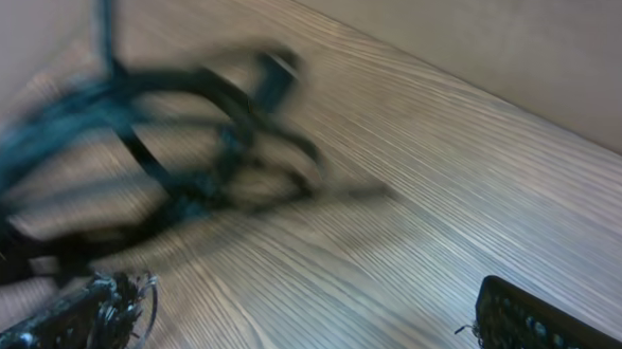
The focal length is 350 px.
Q1. Is it the spot at (169, 330) or the spot at (554, 274) that's closer to the camera?
A1. the spot at (554, 274)

Q2. What depth does the camera see the spot at (154, 221) at? A rough figure will do.
A2. 47 cm

Q3. What depth does the camera see the spot at (355, 177) at? A rough figure will do.
A3. 41 cm

Q4. From the camera's point of view, is the spot at (241, 31) more than 28 cm away?
A4. yes

